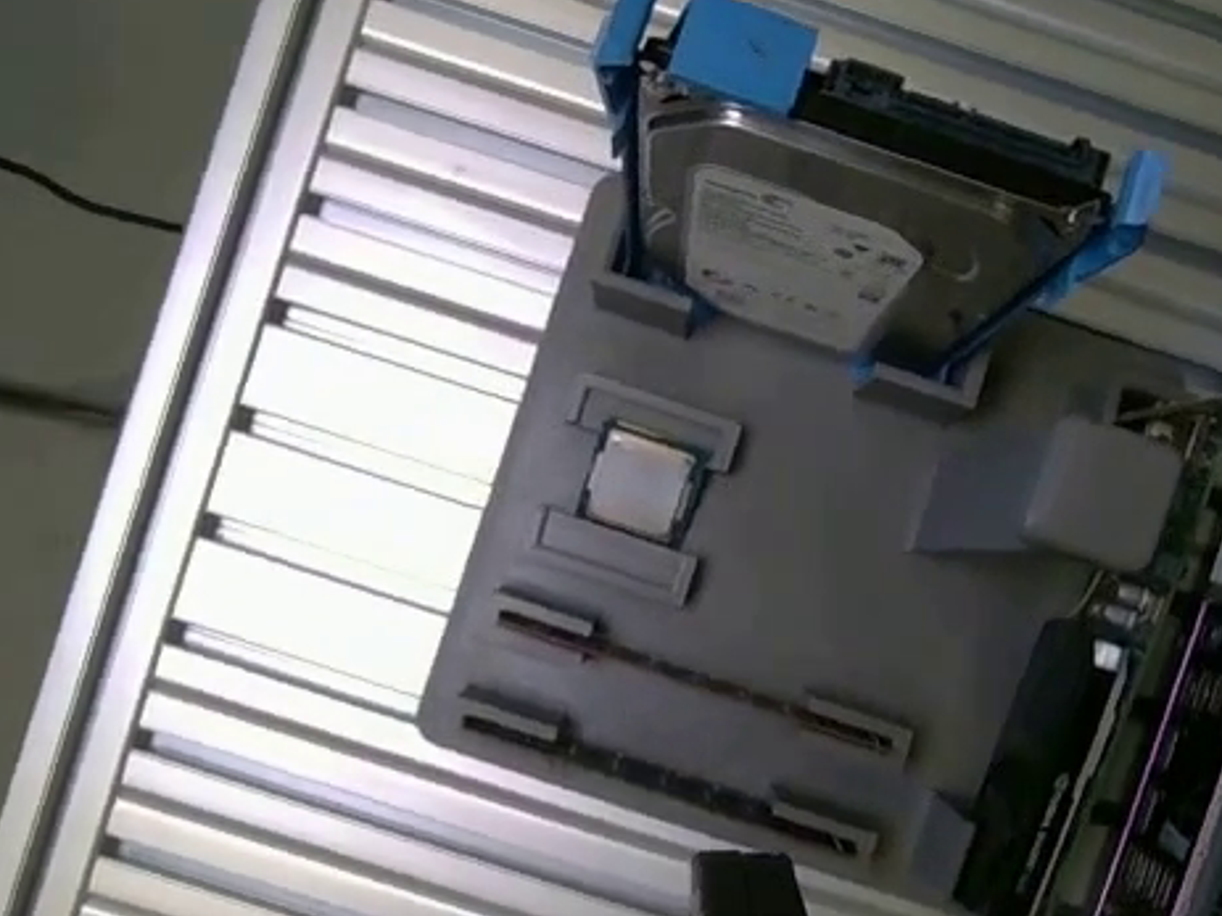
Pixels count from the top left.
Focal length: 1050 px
**Question:** Before I do anything, I need to know how wide the small silver chip is. In centimetres, please.
**Answer:** I'd put it at 3.4 cm.

**Question:** Taking depth into account, what's the distance between the small silver chip near (637, 479) and the blue bracket near (742, 51)? In centimetres, please.
**Answer:** Close to 16.4 cm.

**Question:** What's the camera's distance to the blue bracket? In centimetres, please.
**Answer:** It's roughly 20.4 cm from the lens.

